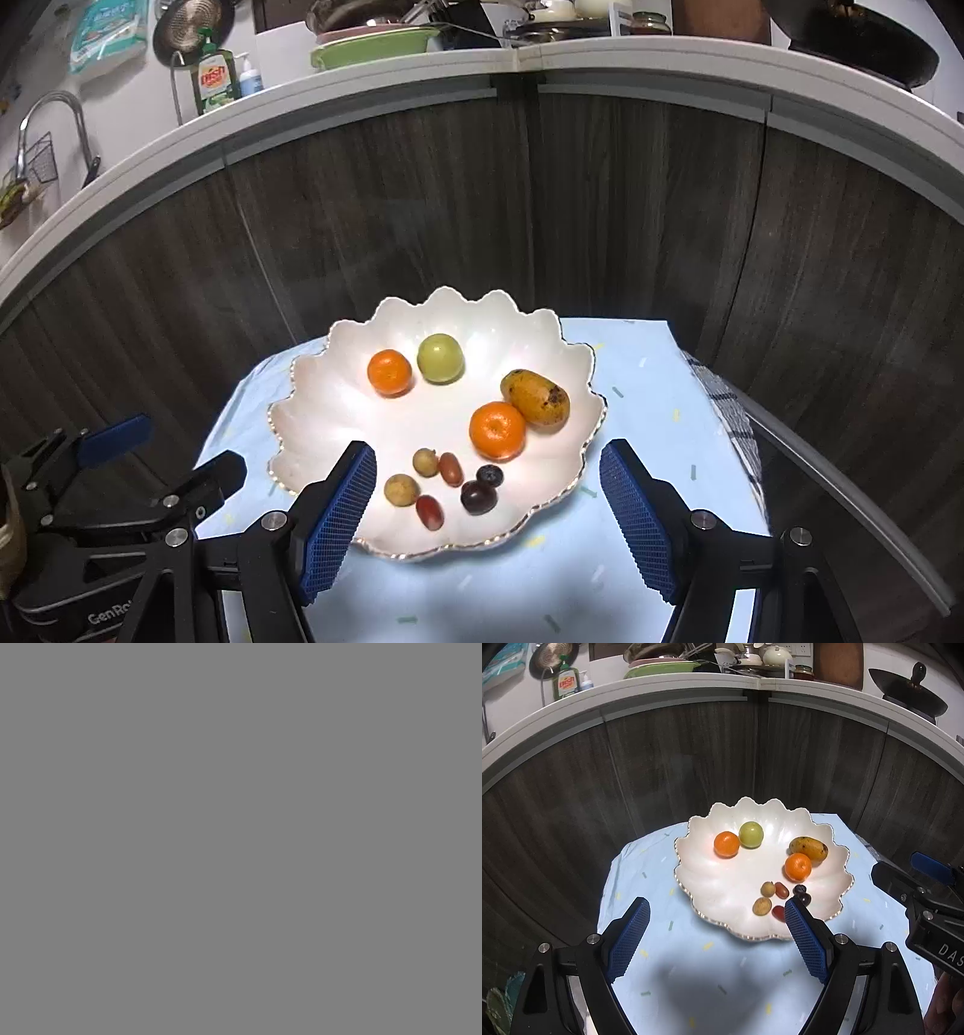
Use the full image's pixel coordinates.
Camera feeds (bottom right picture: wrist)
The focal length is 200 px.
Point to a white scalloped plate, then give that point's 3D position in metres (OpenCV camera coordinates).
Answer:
(706, 881), at (-0.026, 0.068, 0.306)

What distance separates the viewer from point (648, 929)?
0.821ft

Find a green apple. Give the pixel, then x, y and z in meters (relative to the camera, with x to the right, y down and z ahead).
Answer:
[751, 834], at (0.051, -0.008, 0.348)

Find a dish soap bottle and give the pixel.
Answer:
(566,684)

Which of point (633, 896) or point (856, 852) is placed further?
point (856, 852)

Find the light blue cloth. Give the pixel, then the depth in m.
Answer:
(706, 986), 0.195 m

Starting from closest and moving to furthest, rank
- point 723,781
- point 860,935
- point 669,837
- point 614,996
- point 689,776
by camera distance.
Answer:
point 614,996 < point 860,935 < point 669,837 < point 689,776 < point 723,781

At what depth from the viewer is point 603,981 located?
0.043 meters

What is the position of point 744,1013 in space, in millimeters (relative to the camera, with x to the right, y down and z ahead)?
(29, 212, 167)

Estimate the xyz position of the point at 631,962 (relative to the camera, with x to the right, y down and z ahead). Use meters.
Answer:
(-0.127, 0.171, 0.208)

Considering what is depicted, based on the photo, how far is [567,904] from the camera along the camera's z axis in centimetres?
36.6

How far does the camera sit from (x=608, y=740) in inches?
11.34

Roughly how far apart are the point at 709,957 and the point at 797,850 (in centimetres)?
22.1

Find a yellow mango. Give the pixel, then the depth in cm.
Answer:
(808,847), 30.0 cm

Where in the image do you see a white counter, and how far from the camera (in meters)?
(687, 685), 0.310 meters

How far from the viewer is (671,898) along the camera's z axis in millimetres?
294

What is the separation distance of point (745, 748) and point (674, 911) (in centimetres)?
50.4

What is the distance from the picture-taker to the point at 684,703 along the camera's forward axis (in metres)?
0.351

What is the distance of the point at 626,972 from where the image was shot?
0.644 ft

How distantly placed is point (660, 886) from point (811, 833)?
0.958 ft

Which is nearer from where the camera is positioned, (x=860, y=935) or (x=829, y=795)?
(x=860, y=935)

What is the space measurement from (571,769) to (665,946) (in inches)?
13.62

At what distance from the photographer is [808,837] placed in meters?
0.309
